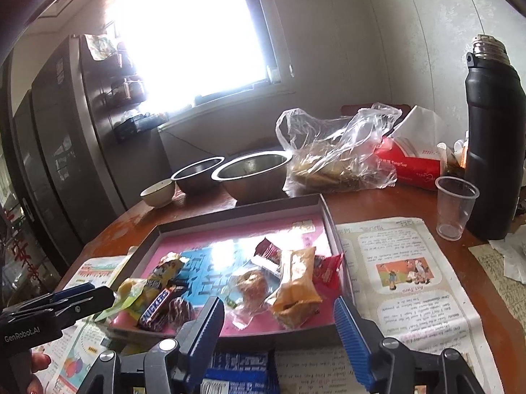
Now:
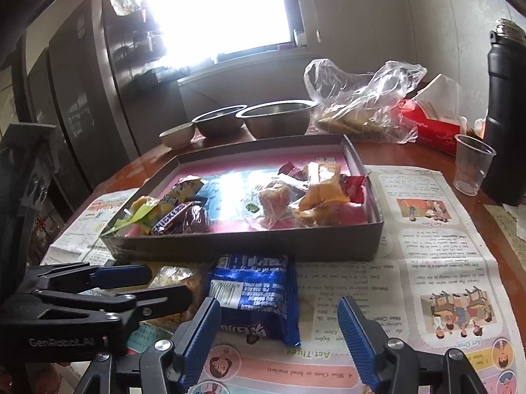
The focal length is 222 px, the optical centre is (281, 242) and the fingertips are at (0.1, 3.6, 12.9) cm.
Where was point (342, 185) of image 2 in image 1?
[317, 271]
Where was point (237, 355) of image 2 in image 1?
out of view
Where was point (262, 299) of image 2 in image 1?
out of view
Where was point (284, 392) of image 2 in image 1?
out of view
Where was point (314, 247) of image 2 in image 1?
[291, 341]
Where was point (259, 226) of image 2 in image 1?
[239, 322]
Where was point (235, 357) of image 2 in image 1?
out of view
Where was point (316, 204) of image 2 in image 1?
[289, 306]
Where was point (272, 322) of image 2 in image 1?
out of view
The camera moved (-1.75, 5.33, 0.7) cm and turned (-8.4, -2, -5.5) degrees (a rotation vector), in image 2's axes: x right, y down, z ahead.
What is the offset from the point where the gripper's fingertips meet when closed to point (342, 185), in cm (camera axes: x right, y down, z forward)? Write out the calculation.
Match in image 1: (317, 271)
Lens distortion: small
Without the rotation = (317, 271) rotated by (8.4, 2, 5.5) degrees = (323, 242)
Parallax in y = 242 - 185 = 57 px
Pixels from centre = 242 - 242 = 0 px
Depth = (focal length * move down - pixels from centre * move ahead) / parallax = (222 * 5.33 - 0 * 0.7) / 57 = (1183.26 - 0) / 57 = 1183.26 / 57 = 20.8 cm
Right of the camera ≈ 6.1 cm
Down from the camera ≈ -5.6 cm
From the fingertips = (right, down, depth) - fingertips = (6.1, -5.6, 20.8) - (0.1, 3.6, 12.9) = (6.0, -9.2, 7.9) cm
Between the fingers? no
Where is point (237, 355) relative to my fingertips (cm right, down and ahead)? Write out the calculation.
Match in image 1: out of view, so can't triangulate
Estimated depth ≈ 13.5 cm
Right of the camera ≈ -3.0 cm
Down from the camera ≈ 7.7 cm
From the fingertips = (right, down, depth) - fingertips = (-3.0, 7.7, 13.5) - (0.1, 3.6, 12.9) = (-3.1, 4.1, 0.6) cm
Between the fingers? no
